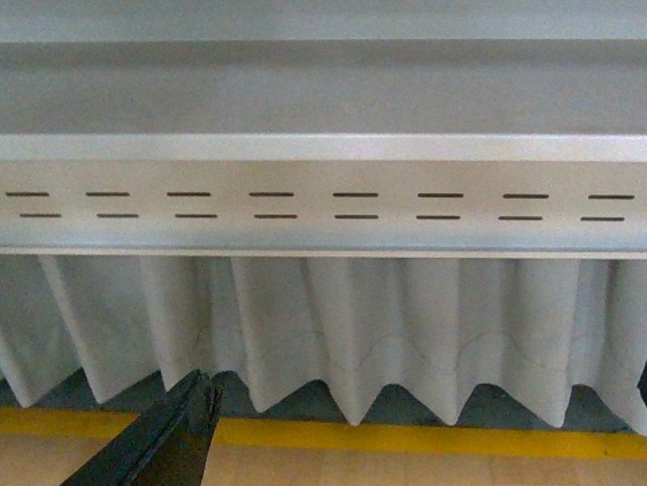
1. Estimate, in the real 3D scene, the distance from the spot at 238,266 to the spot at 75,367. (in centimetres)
30.4 cm.
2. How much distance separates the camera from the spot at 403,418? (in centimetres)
78.8 cm.
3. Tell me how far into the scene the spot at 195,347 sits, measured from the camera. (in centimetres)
80.8 cm.
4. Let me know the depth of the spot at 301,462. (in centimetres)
74.5 cm.
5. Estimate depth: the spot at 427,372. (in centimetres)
76.9 cm.
